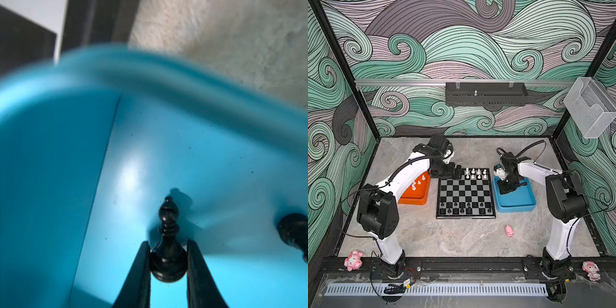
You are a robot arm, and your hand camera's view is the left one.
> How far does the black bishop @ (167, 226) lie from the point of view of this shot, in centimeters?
~8.4 centimeters
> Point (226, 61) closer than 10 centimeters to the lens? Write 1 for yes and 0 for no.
1
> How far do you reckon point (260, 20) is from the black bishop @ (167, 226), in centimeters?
~8.7 centimeters
